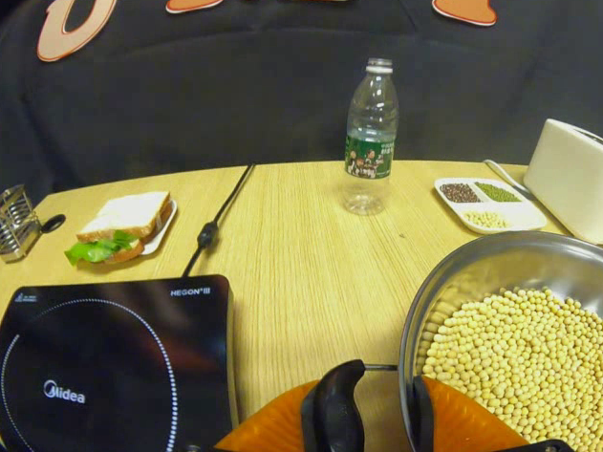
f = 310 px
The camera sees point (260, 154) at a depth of 0.629m.
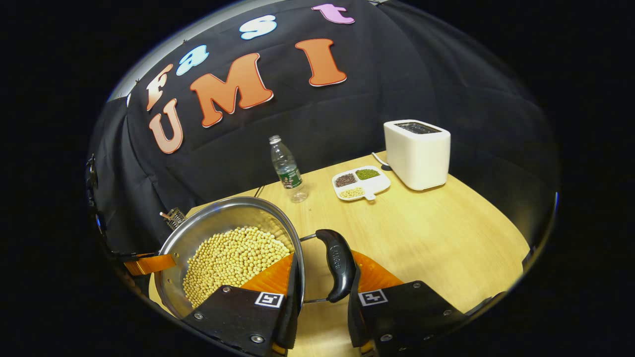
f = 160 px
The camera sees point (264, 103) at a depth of 0.590m.
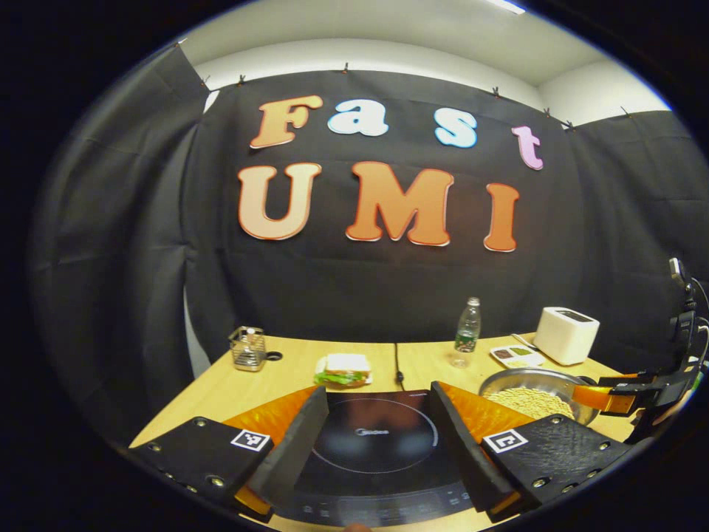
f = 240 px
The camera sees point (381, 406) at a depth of 0.331m.
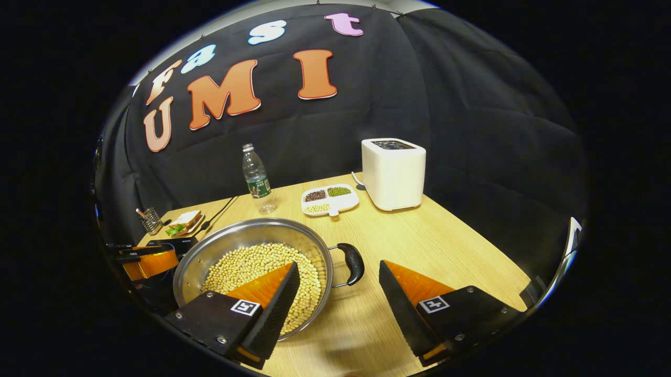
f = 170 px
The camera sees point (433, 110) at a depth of 0.682m.
